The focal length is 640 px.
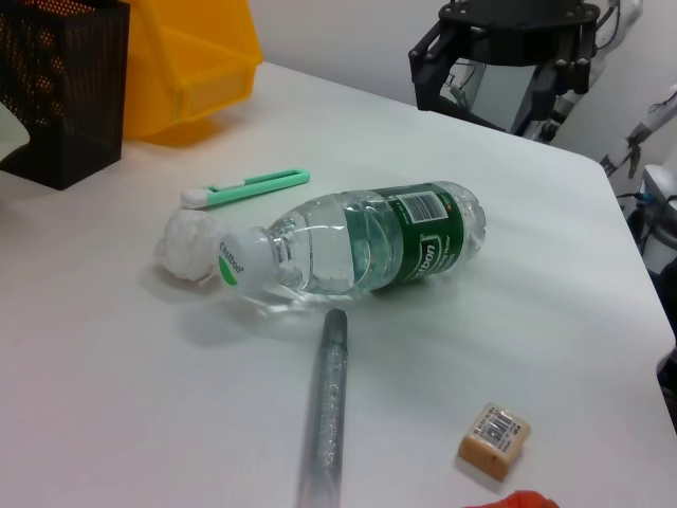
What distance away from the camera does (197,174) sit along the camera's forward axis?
0.484 m

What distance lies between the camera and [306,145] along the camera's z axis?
0.591 m

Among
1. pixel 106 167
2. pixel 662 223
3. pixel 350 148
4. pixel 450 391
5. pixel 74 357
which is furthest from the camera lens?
pixel 662 223

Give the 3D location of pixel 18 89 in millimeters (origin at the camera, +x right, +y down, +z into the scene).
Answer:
(-188, -100, 391)

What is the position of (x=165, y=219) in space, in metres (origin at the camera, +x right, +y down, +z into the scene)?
(-0.106, -0.024, 0.415)

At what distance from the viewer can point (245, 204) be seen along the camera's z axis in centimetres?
45.9

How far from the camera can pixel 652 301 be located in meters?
0.472

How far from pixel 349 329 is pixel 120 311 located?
0.120 meters

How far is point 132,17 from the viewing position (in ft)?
1.477

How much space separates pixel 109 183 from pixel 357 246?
19.5cm

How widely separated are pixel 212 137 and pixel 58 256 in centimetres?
23.1

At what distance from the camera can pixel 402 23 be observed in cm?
80.7

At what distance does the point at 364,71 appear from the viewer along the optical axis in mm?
840

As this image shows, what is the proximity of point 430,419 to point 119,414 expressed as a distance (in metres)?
0.141

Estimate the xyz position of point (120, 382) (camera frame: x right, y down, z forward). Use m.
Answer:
(-0.092, 0.055, 0.283)

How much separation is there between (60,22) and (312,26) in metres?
0.496

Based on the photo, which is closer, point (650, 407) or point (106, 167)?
point (650, 407)

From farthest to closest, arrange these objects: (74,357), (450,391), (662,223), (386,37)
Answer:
(662,223)
(386,37)
(450,391)
(74,357)

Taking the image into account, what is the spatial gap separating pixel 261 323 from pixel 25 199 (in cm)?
17.5

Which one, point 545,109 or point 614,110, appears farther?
point 614,110

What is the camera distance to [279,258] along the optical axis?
0.333 m

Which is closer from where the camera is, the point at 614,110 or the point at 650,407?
the point at 650,407

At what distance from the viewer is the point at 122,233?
1.274 ft
